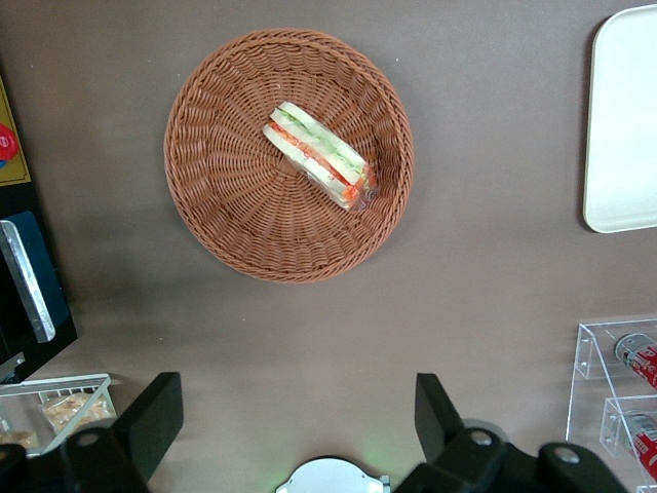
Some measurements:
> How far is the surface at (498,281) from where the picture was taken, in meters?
0.567 meters
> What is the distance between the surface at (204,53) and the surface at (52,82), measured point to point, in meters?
0.195 meters
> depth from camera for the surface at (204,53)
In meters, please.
0.478 meters
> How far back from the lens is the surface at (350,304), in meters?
0.583 meters
